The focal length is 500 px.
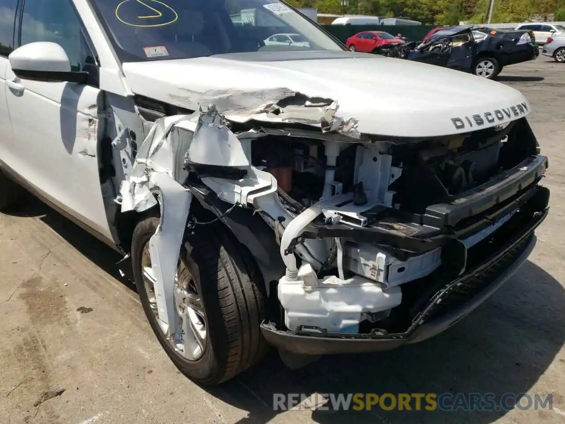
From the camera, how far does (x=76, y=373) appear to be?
8.48ft

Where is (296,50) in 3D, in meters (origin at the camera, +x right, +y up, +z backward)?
(0.09, 1.00, -3.12)

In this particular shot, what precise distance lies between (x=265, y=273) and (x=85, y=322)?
1.50 metres

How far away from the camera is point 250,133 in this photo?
2.01 meters

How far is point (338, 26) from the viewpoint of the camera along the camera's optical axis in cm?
3384

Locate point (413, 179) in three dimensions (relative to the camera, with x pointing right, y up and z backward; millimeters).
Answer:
(507, 125, -1933)

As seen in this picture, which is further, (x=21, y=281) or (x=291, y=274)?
(x=21, y=281)

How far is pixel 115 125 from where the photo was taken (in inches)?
101

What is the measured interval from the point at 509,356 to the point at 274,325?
1.48m

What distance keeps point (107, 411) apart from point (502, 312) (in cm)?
235

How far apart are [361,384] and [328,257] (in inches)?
36.6

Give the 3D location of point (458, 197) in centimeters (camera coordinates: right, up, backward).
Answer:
(69, 6, -197)

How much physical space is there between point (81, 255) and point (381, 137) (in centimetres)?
281

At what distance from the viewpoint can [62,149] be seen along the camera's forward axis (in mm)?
2934

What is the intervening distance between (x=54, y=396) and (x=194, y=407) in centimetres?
69

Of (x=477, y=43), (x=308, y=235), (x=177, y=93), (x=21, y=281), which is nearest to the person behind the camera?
(x=308, y=235)

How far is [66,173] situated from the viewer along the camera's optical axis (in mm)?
3024

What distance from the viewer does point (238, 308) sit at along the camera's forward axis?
209 cm

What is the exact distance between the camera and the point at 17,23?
136 inches

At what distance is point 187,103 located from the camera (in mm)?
2196

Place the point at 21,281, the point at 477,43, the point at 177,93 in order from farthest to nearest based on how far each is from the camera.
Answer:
the point at 477,43, the point at 21,281, the point at 177,93

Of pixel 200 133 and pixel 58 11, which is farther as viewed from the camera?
pixel 58 11

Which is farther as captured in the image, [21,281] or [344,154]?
[21,281]
